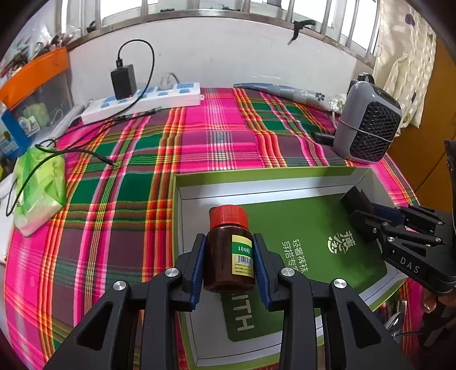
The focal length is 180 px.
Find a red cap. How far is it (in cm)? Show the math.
Position in the image: (228, 213)
Edge pixels: (209, 217), (247, 216)
Apparent size = sqrt((247 - 209)**2 + (217 - 216)**2) = 38 px
Physical size ~ 2.5 cm
Depth = focal length * physical size / apparent size = 180 * 2.5 / 38 = 11.8 cm
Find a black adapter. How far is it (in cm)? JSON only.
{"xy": [122, 76], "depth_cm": 22.5}
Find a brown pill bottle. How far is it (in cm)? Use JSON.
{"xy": [228, 248], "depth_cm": 9.6}
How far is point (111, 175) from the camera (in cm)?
17.7
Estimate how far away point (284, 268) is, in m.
0.080
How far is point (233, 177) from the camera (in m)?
0.151
